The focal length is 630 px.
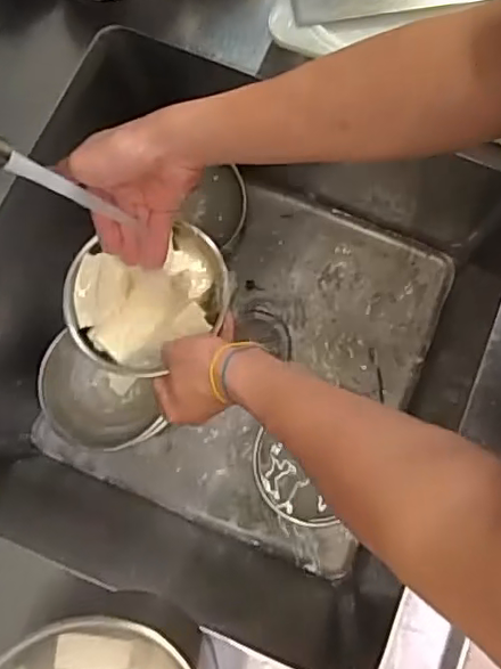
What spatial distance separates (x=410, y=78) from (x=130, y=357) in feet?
1.229

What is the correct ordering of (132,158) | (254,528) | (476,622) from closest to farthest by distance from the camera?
(476,622), (132,158), (254,528)

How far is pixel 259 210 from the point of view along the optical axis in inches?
38.42

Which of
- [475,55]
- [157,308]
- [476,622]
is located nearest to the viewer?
[476,622]

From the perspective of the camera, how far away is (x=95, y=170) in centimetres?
50.9

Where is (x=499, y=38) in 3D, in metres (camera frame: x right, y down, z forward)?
(0.157, -0.188, 0.359)

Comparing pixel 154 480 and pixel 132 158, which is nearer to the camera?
pixel 132 158

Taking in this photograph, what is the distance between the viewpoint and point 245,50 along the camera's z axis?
2.192 ft

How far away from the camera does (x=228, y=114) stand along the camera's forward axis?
466 mm

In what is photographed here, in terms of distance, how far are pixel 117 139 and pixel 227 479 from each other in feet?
1.920

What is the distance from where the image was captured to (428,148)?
17.15 inches

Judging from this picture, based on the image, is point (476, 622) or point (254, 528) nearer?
point (476, 622)

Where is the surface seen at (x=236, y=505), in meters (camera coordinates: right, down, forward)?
(-0.012, 0.227, 0.953)

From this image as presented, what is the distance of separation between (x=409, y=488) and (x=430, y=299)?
610 millimetres

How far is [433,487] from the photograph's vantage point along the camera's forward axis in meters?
0.381

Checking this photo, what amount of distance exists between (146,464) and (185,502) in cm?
7.6

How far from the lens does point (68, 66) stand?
762 mm

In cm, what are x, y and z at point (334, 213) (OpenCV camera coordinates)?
(13.1, -19.3, 95.5)

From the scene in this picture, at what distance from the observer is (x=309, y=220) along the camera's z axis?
977 millimetres

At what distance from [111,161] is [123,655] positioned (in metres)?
0.372

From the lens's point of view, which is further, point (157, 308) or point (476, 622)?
point (157, 308)

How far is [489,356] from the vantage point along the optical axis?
607mm

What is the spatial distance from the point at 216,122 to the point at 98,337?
26.3 centimetres
